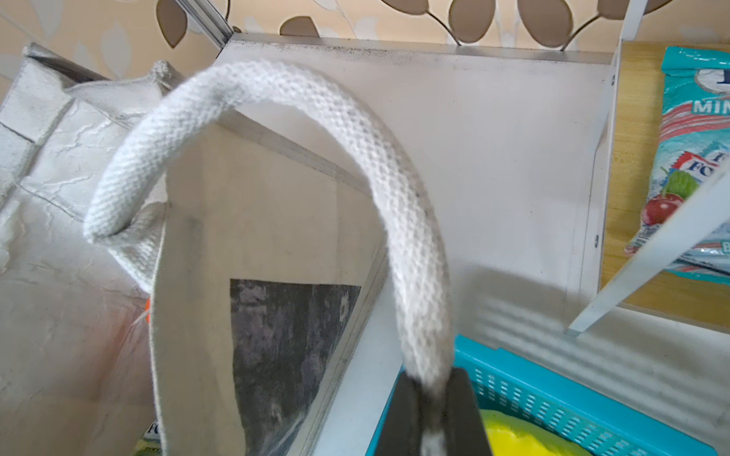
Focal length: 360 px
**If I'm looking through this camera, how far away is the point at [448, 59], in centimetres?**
roughly 51.7 centimetres

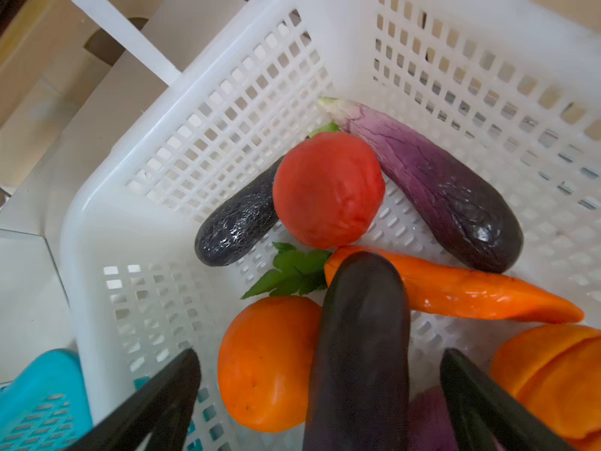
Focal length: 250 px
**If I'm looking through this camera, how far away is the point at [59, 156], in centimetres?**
roughly 41.4 centimetres

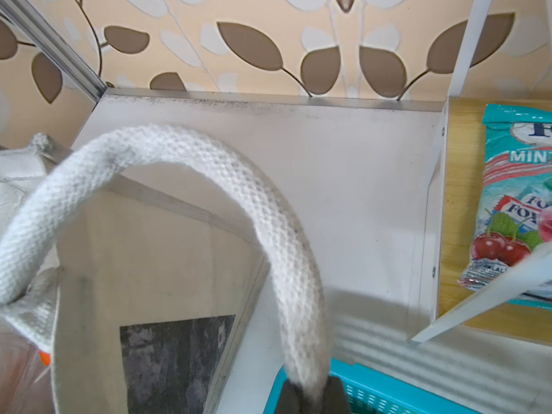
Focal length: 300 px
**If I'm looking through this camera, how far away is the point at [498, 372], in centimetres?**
roughly 29.5 centimetres

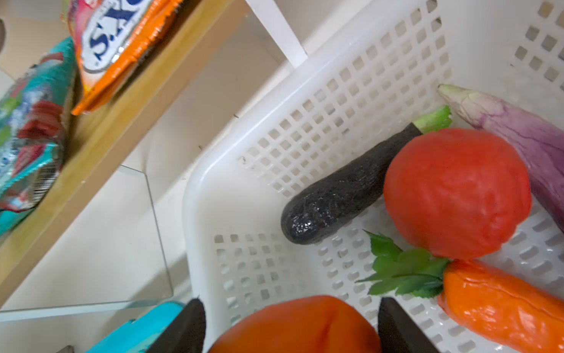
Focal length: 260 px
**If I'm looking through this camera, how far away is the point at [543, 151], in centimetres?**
roughly 13.4 centimetres

